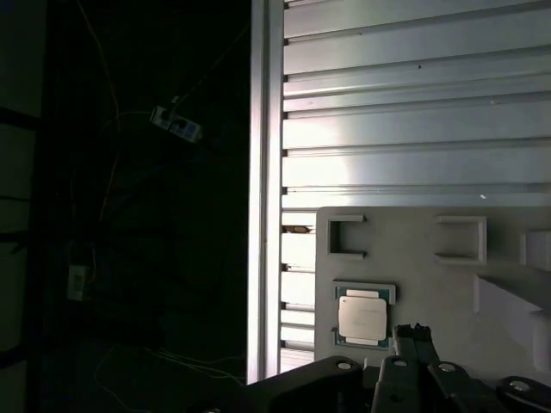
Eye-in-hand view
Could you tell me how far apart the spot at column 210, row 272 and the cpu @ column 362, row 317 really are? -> 0.933 m.
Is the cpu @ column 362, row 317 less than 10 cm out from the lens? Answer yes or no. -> No.
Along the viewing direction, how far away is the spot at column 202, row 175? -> 1.200 m.
